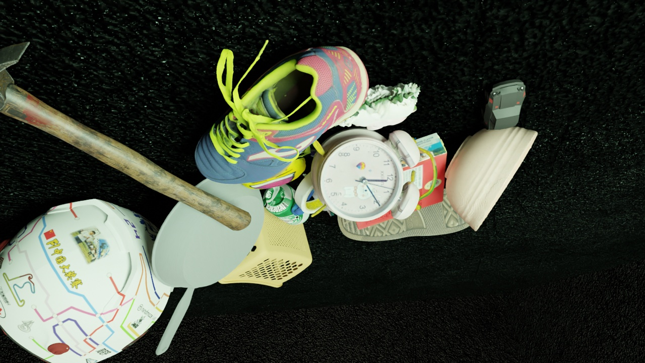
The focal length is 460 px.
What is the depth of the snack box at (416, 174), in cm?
67.6
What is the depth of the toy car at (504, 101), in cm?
54.4
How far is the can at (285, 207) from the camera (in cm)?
76.5
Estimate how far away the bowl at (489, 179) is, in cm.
62.7
